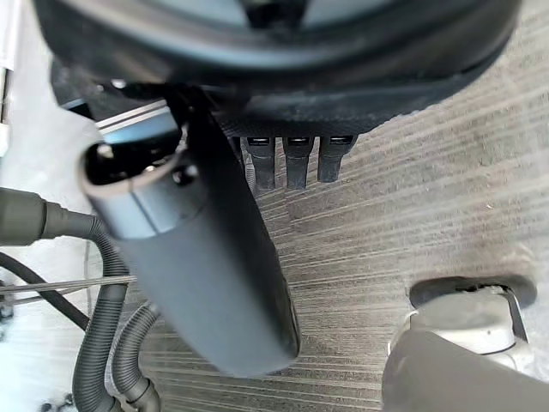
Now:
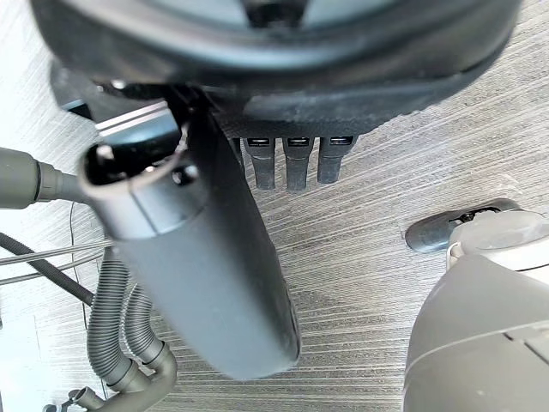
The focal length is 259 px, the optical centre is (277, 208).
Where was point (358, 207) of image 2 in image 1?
[362, 255]
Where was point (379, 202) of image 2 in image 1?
[384, 253]
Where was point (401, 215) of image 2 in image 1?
[407, 270]
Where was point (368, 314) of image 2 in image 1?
[364, 370]
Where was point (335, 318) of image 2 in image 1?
[330, 368]
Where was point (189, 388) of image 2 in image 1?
out of view
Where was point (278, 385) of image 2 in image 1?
out of view
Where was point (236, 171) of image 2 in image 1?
on the gripper
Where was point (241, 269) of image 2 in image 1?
on the gripper
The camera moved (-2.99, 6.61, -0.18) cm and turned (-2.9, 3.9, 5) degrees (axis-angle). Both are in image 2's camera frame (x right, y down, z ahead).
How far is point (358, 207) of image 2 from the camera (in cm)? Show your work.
In image 1: (362, 255)
Lens distortion: small
Without the rotation = (362, 255) rotated by (2.9, -3.9, -5) degrees = (345, 234)
Shift in y = 234 - 207 = 27 px
Pixels from centre = 234 - 208 = 26 px
Depth = (focal length * move down - pixels from centre * move ahead) / shift = (259 * 6.61 - 26 * (-0.18)) / 27 = (1711.99 - (-4.68)) / 27 = 1716.67 / 27 = 63.6 cm
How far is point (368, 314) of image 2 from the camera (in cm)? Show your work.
In image 1: (364, 370)
Lens distortion: small
Without the rotation = (364, 370) rotated by (2.9, -3.9, -5) degrees = (355, 342)
Shift in y = 342 - 314 = 28 px
Pixels from centre = 342 - 208 = 134 px
Depth = (focal length * move down - pixels from centre * move ahead) / shift = (259 * 6.61 - 134 * (-0.18)) / 28 = (1711.99 - (-24.12)) / 28 = 1736.11 / 28 = 62.0 cm
